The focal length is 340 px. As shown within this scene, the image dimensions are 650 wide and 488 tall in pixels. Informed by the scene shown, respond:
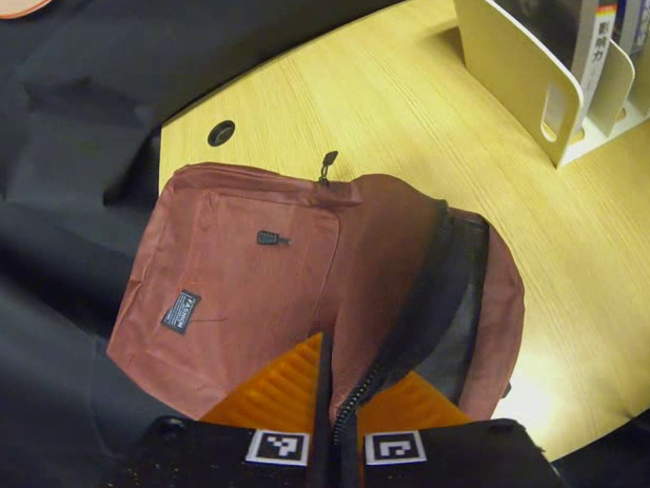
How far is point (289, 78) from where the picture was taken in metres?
0.509

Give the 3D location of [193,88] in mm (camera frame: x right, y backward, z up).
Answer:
(-248, -528, 321)

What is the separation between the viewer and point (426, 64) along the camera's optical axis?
16.11 inches

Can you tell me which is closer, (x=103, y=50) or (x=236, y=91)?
(x=103, y=50)

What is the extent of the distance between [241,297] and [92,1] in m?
0.501

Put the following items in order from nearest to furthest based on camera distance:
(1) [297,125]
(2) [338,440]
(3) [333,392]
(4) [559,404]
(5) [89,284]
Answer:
(2) [338,440]
(3) [333,392]
(4) [559,404]
(1) [297,125]
(5) [89,284]

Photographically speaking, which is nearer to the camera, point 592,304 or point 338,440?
point 338,440

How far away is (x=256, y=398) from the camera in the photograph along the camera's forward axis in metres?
0.096

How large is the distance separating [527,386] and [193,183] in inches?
16.93

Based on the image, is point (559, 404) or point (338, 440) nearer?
point (338, 440)

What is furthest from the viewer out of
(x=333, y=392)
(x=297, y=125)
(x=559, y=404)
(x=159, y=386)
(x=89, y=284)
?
(x=89, y=284)

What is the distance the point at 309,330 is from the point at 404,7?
618mm

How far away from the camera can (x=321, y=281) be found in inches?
12.51

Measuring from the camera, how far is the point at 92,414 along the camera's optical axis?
47.4 cm

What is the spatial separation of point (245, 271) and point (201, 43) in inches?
16.53

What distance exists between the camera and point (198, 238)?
1.144 feet

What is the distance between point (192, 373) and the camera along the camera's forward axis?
309 mm

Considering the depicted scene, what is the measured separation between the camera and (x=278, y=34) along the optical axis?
1.521 ft

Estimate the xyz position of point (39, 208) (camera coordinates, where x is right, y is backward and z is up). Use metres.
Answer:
(-0.569, -0.490, 0.059)

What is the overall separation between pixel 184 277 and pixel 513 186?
37.3 cm

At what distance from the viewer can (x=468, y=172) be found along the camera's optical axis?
346 mm

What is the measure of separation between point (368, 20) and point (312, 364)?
63.1cm

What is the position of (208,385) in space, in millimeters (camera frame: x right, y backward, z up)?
(-118, -305, -168)
